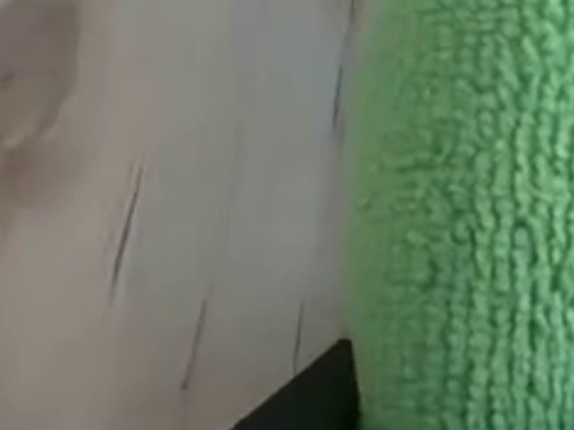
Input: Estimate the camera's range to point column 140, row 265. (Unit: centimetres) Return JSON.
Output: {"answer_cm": 11.3}
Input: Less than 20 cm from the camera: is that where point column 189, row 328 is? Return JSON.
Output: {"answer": true}
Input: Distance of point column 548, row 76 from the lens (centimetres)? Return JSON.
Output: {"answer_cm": 8.5}
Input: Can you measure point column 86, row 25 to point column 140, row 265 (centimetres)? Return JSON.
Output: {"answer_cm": 3.7}
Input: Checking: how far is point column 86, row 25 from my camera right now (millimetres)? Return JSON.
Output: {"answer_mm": 122}
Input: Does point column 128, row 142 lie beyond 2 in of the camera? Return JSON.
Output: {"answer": true}
